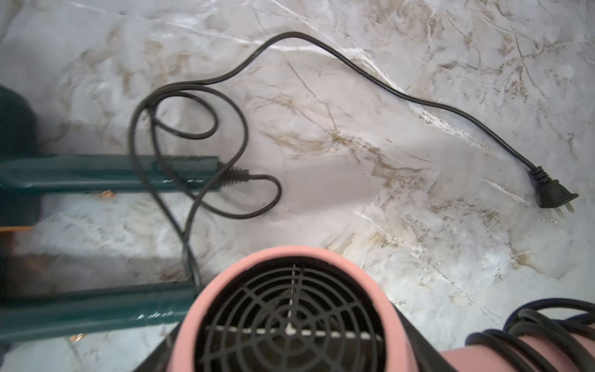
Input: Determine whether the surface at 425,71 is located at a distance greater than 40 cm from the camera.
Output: No
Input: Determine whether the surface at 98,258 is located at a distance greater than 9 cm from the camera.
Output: Yes
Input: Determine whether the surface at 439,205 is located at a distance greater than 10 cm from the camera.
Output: Yes
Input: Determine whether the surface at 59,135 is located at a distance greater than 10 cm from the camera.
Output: Yes
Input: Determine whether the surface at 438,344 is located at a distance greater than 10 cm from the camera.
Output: Yes
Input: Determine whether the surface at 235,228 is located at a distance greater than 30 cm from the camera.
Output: No
